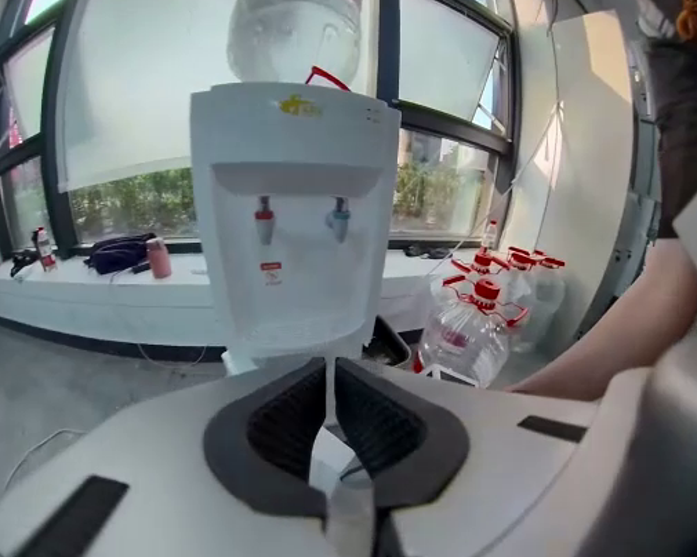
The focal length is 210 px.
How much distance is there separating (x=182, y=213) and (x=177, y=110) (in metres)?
0.460

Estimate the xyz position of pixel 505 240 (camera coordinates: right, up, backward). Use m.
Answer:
(1.031, 0.224, -1.191)

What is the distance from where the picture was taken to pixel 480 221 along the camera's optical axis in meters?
1.285

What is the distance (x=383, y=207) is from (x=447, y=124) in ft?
3.090

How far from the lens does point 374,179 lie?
0.976 ft

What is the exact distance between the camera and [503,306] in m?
0.511

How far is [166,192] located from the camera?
696 mm

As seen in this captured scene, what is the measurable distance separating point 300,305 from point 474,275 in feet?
1.950

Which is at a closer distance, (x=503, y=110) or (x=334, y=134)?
(x=334, y=134)

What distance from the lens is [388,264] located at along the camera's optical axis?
917mm

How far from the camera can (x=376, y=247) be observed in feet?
1.170

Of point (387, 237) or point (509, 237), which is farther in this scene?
point (509, 237)

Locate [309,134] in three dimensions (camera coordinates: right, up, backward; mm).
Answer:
(-48, 187, -230)

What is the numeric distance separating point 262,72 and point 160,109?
806mm

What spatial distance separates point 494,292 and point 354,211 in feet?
1.385

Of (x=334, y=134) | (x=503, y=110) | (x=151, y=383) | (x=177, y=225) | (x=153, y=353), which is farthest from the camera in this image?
(x=503, y=110)

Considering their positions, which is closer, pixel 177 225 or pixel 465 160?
pixel 177 225

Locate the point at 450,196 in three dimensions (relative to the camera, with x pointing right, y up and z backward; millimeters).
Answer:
(625, 482, -1145)

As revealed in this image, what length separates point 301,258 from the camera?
33.4 cm

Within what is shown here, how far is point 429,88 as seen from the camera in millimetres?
767

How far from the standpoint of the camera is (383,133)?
0.262 meters

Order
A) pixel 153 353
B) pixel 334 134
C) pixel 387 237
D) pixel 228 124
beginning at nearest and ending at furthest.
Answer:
pixel 228 124 < pixel 334 134 < pixel 387 237 < pixel 153 353

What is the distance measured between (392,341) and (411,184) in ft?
2.625
